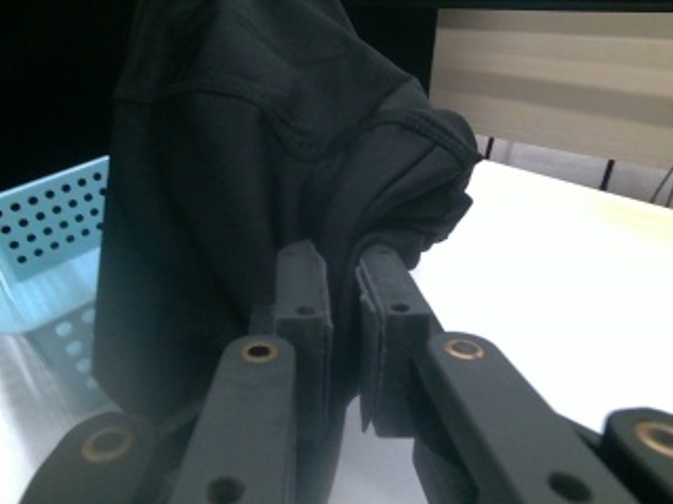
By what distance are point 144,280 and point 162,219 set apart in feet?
0.073

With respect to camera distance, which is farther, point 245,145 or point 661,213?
point 661,213

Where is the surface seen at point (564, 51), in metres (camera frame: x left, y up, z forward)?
(-0.625, 0.554, 1.320)

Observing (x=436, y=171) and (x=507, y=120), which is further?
(x=507, y=120)

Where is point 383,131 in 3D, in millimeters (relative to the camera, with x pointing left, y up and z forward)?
(-13, 34, 129)

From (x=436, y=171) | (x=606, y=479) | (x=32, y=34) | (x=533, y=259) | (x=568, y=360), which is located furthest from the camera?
(x=32, y=34)

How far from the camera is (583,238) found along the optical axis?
398 millimetres

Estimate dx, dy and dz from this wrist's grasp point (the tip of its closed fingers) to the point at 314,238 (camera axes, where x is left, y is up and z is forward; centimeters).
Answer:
(0.4, 1.0, 1.5)

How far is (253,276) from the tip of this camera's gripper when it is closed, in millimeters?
31

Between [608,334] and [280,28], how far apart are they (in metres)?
0.281

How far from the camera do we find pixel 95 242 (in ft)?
1.393

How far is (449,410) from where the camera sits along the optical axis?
2.47 inches

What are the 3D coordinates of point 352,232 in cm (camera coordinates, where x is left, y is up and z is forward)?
(-0.4, 0.5, 11.6)

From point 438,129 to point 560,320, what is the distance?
0.246 metres

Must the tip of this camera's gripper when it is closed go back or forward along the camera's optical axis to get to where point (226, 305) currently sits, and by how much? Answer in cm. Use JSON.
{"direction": "forward", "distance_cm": 3.3}

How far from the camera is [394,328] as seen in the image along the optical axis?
0.080 m

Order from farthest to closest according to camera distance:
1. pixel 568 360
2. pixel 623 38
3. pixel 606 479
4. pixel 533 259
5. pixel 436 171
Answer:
pixel 623 38, pixel 533 259, pixel 568 360, pixel 436 171, pixel 606 479

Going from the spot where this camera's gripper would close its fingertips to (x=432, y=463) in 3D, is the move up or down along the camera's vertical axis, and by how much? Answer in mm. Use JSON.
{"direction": "down", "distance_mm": 27}

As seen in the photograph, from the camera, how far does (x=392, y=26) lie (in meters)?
1.131

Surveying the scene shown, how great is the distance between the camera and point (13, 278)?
380 millimetres

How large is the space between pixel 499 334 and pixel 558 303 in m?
0.055

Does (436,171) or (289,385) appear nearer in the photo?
(289,385)

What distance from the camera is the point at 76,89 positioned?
0.847 metres

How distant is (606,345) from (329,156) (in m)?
0.256

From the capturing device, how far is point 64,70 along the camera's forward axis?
820mm

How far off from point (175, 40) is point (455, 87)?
5.099 feet

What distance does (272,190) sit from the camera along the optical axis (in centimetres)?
13.7
